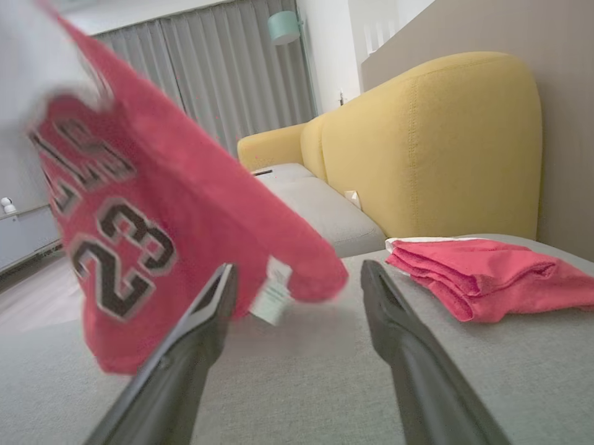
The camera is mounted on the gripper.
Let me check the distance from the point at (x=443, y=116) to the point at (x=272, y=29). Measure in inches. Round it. 120
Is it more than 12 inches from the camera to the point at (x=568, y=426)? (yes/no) no
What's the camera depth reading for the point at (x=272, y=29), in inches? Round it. 121
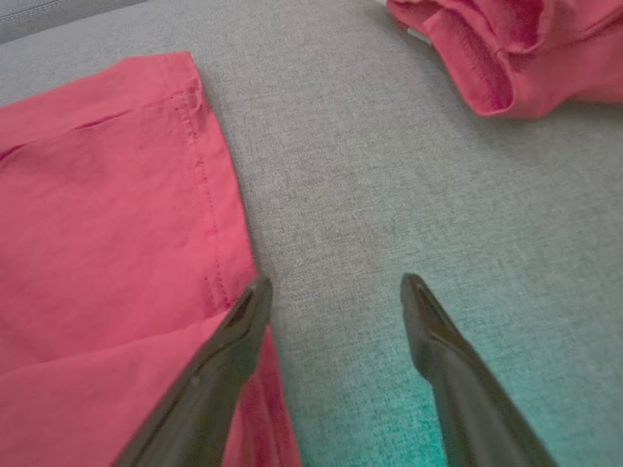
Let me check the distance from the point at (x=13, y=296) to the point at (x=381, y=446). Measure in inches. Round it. 6
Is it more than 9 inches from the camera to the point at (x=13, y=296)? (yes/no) no
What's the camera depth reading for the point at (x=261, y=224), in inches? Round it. 5
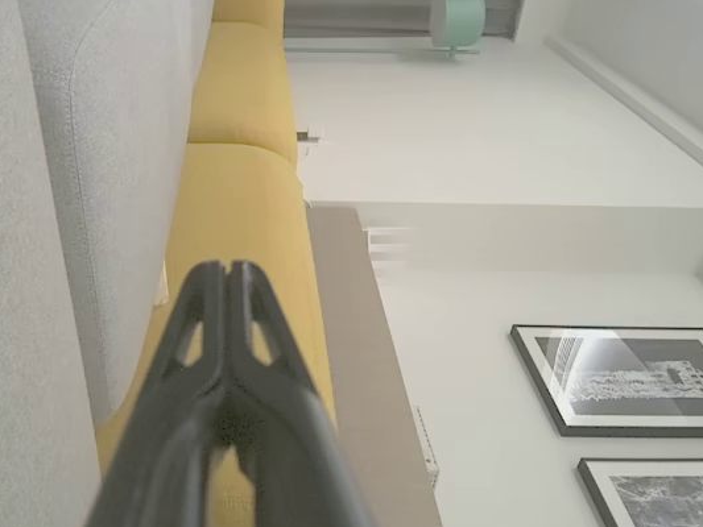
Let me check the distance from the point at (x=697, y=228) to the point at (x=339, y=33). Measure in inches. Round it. 89
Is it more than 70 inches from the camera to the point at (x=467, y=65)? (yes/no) yes
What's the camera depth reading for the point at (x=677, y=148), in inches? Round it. 112
